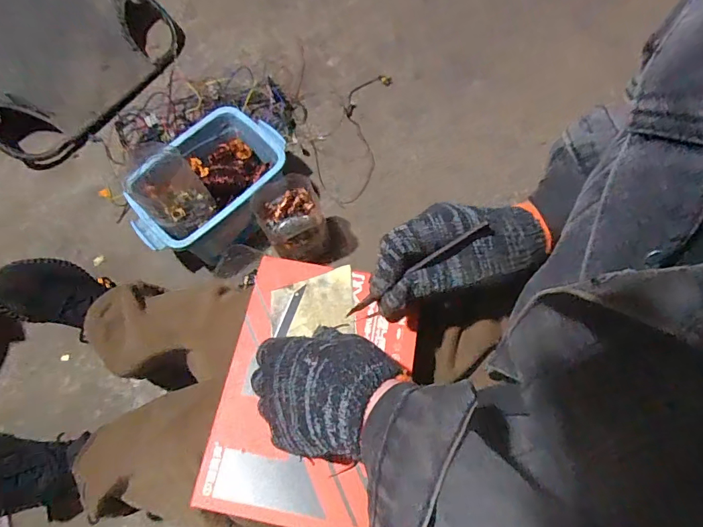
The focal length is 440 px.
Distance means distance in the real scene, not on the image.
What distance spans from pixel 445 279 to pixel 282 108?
748 millimetres

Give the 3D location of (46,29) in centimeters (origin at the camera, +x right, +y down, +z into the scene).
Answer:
(-63.8, -48.9, 91.6)

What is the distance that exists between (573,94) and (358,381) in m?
0.921

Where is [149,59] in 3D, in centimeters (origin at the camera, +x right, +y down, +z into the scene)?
(-47.4, -48.1, 103.0)

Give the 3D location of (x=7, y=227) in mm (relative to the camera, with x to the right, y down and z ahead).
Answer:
(-691, -72, 880)

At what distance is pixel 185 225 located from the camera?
733 mm

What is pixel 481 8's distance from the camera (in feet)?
3.679

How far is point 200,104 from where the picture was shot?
908 millimetres

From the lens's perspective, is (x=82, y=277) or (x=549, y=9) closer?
(x=82, y=277)

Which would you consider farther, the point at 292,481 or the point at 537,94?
the point at 537,94

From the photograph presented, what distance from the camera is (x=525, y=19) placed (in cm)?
111.3

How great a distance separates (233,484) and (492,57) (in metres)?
1.052

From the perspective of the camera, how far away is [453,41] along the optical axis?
1061mm

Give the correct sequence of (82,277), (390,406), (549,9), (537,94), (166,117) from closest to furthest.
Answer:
(390,406) → (82,277) → (166,117) → (537,94) → (549,9)

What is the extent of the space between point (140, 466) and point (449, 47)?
1053 mm

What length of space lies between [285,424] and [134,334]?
0.376m

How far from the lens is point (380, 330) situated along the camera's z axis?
0.383m

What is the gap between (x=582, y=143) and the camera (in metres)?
0.367

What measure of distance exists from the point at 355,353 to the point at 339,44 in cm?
94.5

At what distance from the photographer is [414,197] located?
35.89 inches

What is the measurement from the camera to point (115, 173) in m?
0.954

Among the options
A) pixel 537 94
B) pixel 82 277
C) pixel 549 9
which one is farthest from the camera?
pixel 549 9

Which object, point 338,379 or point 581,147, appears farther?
point 581,147
